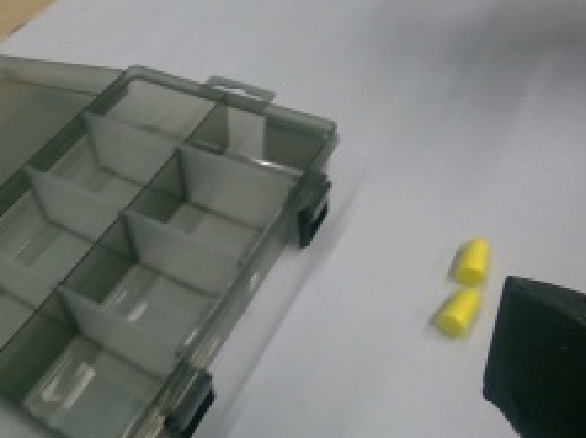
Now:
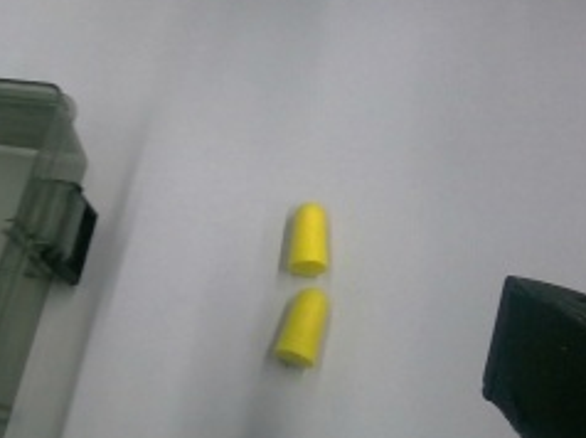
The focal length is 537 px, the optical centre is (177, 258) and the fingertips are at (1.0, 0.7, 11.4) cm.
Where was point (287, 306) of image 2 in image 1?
[449, 298]
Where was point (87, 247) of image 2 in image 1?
[317, 228]
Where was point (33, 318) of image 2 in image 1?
[275, 256]
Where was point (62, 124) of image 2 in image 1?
[328, 151]
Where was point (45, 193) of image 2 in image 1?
[311, 182]
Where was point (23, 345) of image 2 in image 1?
[267, 268]
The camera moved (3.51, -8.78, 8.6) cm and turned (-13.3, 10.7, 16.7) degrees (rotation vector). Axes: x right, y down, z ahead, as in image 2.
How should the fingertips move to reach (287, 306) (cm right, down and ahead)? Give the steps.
In image 1: (449, 298)
Lens distortion: small
Corrected for the turn = (449, 298) rotated by (13.3, -10.7, -16.7) degrees = (321, 113)
Shift in y = 113 - 306 = -193 px
Pixels from centre = 113 - 258 = -145 px
Depth = (focal length * move down - pixels from centre * move ahead) / shift = (537 * (-8.78) - (-145) * 8.6) / (-193) = (-4714.86 - (-1247)) / (-193) = -3467.86 / (-193) = 18.0 cm
Right of the camera = (x - centre x) * depth / focal length = (287 - 177) * 18.0 / 537 = 3.7 cm
Down from the camera = (y - centre y) * depth / focal length = (306 - 258) * 18.0 / 537 = 1.6 cm
Offset = (right, down, depth) - fingertips = (3.7, 1.6, 18.0) - (1.0, 0.7, 11.4) = (2.7, 0.9, 6.6) cm
Between the fingers? no
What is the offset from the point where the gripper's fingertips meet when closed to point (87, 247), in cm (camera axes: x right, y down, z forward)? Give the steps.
In image 1: (317, 228)
Lens distortion: small
Corrected for the turn = (317, 228) rotated by (13.3, -10.7, -16.7) degrees = (186, 77)
Shift in y = 77 - 247 = -170 px
Pixels from centre = 77 - 258 = -181 px
Depth = (focal length * move down - pixels from centre * move ahead) / shift = (537 * (-8.78) - (-181) * 8.6) / (-170) = (-4714.86 - (-1556.6)) / (-170) = -3158.26 / (-170) = 18.6 cm
Right of the camera = (x - centre x) * depth / focal length = (87 - 177) * 18.6 / 537 = -3.1 cm
Down from the camera = (y - centre y) * depth / focal length = (247 - 258) * 18.6 / 537 = -0.4 cm
Offset = (right, down, depth) - fingertips = (-3.1, -0.4, 18.6) - (1.0, 0.7, 11.4) = (-4.1, -1.1, 7.2) cm
Between the fingers? no
